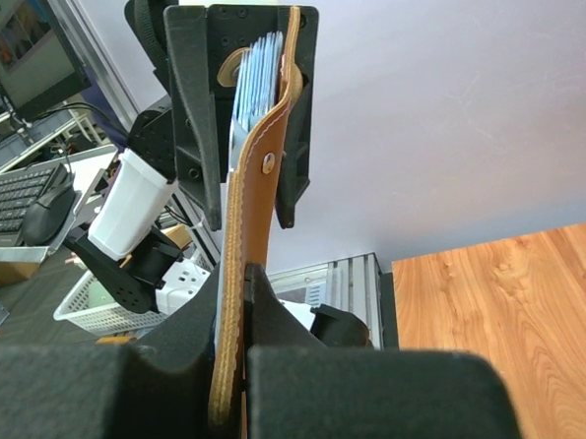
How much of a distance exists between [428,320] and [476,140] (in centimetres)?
28.4

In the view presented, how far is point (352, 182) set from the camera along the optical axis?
28.92 inches

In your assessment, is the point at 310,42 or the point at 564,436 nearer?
the point at 310,42

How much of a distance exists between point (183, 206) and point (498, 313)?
536mm

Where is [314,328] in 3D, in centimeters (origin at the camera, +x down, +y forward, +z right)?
(12.7, 49.8, 2.4)

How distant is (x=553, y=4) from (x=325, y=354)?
68.5 cm

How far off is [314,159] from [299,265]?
0.231 metres

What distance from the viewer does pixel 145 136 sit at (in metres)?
0.359

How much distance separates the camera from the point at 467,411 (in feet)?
0.106

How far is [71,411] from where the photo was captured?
0.030m

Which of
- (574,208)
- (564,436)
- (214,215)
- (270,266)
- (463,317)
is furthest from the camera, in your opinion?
(270,266)

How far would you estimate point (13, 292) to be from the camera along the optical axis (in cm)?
354.1

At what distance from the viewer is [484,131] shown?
2.172ft

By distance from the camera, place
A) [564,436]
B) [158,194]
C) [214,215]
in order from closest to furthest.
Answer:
[214,215]
[158,194]
[564,436]

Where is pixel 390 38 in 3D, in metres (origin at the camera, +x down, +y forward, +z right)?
(-0.254, 0.604, 0.135)

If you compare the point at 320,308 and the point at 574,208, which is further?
the point at 574,208

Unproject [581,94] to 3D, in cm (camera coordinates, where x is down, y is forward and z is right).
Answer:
(-17.5, 61.9, 40.0)

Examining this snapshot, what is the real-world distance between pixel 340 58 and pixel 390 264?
1.277 feet

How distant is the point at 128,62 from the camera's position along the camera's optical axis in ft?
2.139

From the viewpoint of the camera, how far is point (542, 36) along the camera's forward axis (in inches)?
23.02

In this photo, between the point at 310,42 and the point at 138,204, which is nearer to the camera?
the point at 310,42

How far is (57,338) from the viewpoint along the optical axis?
8.610ft

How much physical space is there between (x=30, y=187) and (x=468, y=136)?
0.680 metres
